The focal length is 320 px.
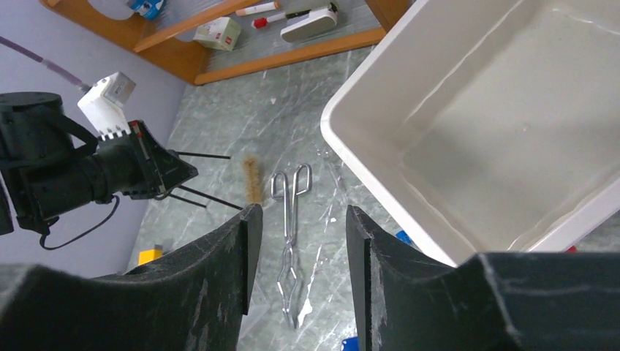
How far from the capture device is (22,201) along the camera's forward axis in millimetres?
309

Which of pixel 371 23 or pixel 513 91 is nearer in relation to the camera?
pixel 513 91

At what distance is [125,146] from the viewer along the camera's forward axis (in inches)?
15.20

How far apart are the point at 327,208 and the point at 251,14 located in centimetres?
45.7

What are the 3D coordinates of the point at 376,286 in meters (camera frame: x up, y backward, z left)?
(-0.028, -0.079, -0.015)

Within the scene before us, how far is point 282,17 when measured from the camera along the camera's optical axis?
1.976 ft

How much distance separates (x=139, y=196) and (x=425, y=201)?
14.15 inches

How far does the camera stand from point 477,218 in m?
0.339

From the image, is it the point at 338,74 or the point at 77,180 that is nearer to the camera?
the point at 77,180

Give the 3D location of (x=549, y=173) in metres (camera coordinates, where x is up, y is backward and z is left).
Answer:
(0.000, -0.312, -0.233)

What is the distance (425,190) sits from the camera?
1.241 feet

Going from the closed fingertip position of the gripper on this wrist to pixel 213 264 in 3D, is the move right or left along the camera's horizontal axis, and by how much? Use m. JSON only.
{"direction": "left", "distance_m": 0.022}

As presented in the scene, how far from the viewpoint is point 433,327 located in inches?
2.04

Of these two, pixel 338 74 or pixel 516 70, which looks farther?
pixel 338 74

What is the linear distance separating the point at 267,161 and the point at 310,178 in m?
0.103

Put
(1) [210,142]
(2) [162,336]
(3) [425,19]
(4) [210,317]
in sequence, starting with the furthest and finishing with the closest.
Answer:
(1) [210,142]
(3) [425,19]
(4) [210,317]
(2) [162,336]

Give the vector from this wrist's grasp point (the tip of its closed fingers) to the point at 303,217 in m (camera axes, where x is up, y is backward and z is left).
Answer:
(-0.046, -0.325, 0.012)

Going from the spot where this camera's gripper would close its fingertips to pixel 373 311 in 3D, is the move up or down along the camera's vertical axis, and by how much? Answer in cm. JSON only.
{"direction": "down", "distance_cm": 1.7}

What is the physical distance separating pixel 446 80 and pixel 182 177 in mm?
373

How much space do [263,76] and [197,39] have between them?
210 millimetres

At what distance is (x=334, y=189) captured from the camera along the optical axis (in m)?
0.456

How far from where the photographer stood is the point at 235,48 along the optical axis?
2.237 feet

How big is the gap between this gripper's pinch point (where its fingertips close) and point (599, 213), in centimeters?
16.7

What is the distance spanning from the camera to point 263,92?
60.2cm

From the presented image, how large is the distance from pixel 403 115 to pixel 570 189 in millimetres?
176

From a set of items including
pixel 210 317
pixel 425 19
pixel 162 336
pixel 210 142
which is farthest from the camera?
pixel 210 142

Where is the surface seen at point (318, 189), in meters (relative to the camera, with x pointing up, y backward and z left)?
(-0.022, -0.472, -0.004)
